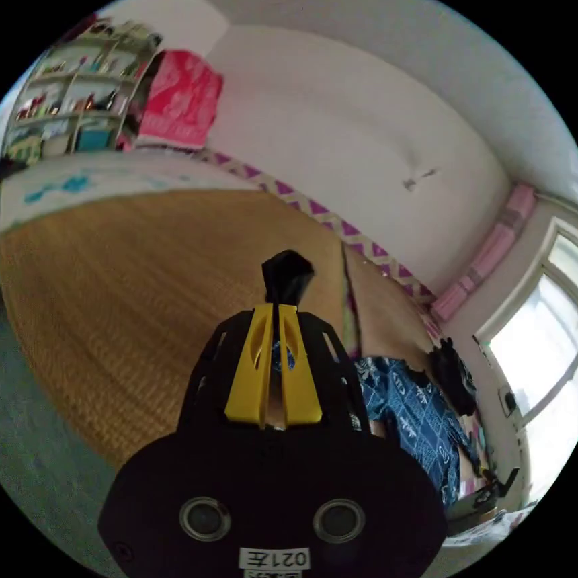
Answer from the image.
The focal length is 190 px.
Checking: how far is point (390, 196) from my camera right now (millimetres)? 1589 millimetres or so.
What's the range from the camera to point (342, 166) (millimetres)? Roughly 1555 millimetres from the viewpoint.
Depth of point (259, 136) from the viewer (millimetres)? That's 1531 millimetres.
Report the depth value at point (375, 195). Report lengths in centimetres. Roughly 161.9 centimetres from the viewpoint.
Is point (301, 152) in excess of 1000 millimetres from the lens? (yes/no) yes
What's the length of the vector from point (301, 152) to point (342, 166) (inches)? Around 15.9 inches, point to point.
